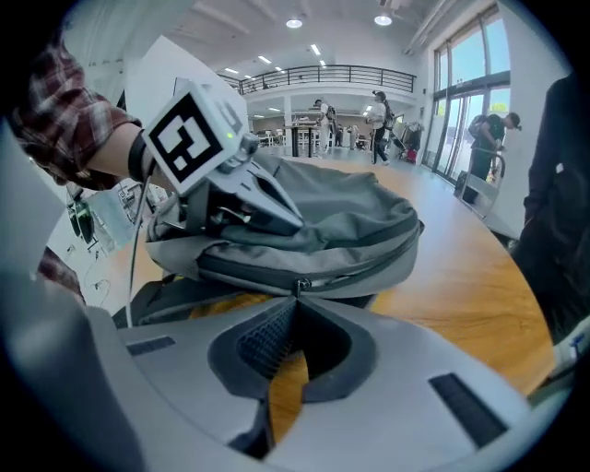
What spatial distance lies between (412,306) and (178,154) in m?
0.294

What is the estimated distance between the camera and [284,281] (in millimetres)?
130

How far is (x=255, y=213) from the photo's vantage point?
0.494ft

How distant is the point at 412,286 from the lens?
0.157 metres

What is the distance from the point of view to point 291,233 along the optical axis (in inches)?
7.12

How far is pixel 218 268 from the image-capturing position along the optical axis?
0.417ft

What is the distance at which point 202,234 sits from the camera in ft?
0.442

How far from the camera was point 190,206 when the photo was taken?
11.3 cm

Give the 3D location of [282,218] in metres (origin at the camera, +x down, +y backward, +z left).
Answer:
(-0.014, -0.165, 0.018)

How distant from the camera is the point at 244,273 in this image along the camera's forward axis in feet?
0.420

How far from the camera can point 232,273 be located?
0.128m

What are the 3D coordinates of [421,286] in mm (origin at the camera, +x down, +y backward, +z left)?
(80, -153, -178)

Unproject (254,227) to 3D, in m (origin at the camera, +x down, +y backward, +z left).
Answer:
(-0.004, -0.163, 0.052)

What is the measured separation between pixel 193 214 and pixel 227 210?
0.036m
